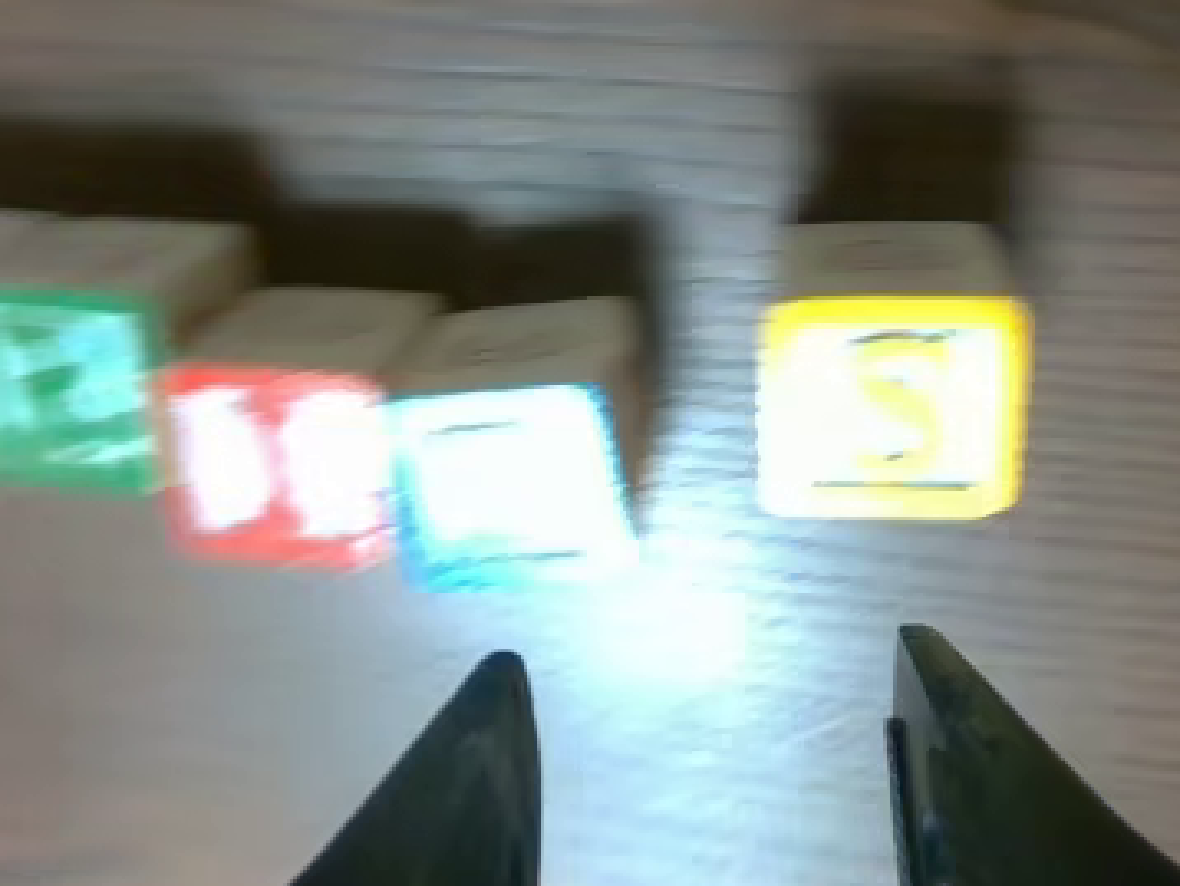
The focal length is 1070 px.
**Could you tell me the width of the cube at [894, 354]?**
about 1.2 in

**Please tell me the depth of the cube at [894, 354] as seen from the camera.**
about 5.0 in

